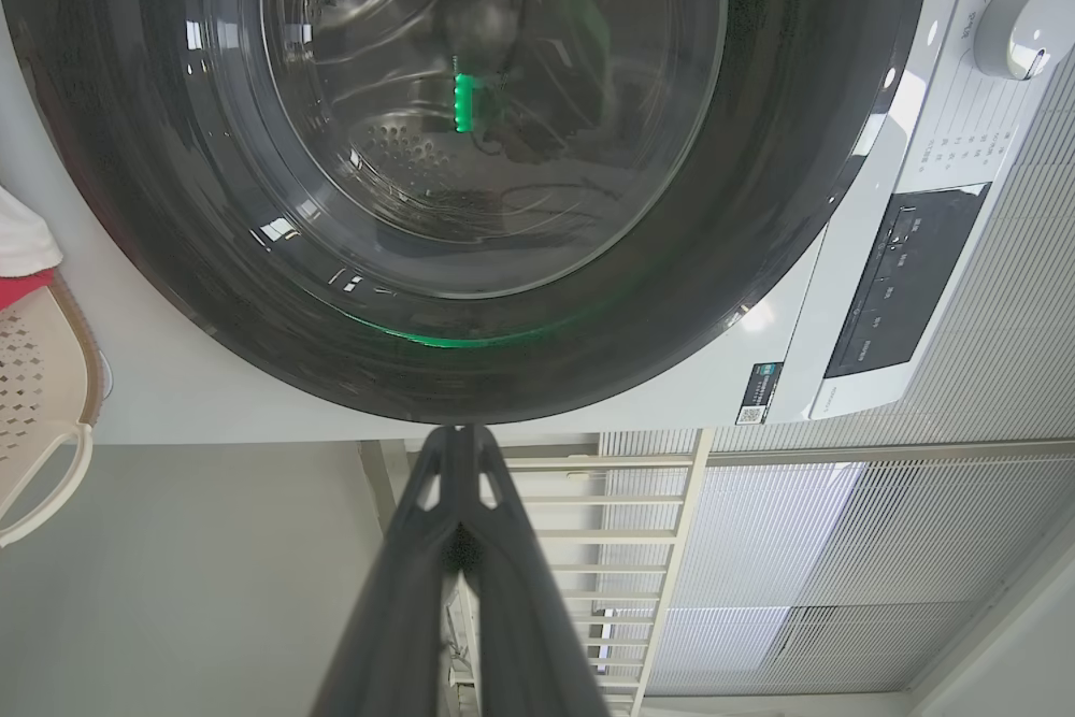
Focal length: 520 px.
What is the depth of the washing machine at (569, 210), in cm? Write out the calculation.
Actual span ≈ 61.5 cm
Opposite edges: (92, 210), (988, 210)
Apparent span = 988 − 92 = 896 px
Depth = focal length × actual span / apparent span = 520 × 61.5 / 896 = 35.7 cm
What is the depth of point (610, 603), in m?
2.252
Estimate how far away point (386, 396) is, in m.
0.404
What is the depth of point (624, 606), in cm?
223.5
